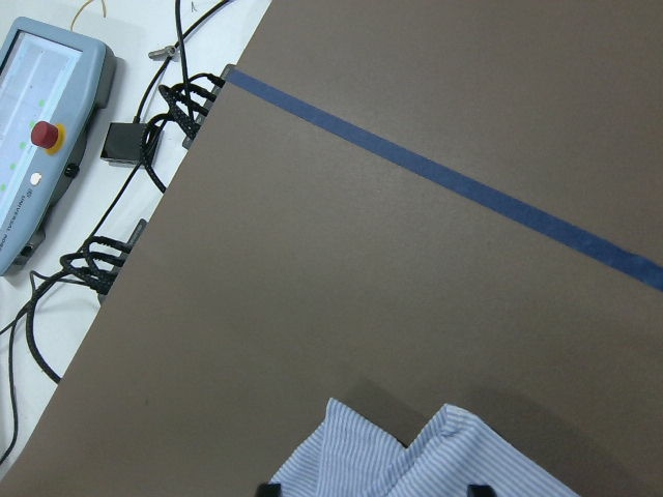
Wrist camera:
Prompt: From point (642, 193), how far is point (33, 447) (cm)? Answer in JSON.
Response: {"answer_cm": 41.7}

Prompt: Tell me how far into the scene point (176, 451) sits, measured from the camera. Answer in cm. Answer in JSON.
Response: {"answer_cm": 29.1}

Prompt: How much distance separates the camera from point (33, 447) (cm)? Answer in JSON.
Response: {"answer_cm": 34.7}

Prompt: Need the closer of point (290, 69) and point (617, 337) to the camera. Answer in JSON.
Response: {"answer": "point (617, 337)"}

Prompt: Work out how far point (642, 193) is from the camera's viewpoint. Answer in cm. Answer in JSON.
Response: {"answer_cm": 21.3}

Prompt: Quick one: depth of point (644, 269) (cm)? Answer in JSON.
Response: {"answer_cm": 20.6}

